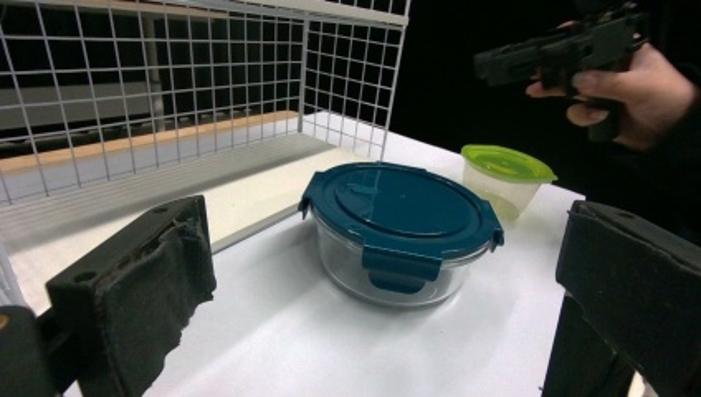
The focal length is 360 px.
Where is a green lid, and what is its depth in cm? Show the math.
Pixel: (505, 176)
Edge pixels: (461, 151), (556, 180)
Size in pixels = √((556 − 461)² + (180 − 151)²) = 99 px
Real size ≈ 10.9 cm
Distance from the camera = focal length × real size / size in pixels = 360 × 10.9 / 99 = 39.6 cm
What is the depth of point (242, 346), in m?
0.226
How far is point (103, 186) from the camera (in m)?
0.346
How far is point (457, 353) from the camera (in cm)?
24.3
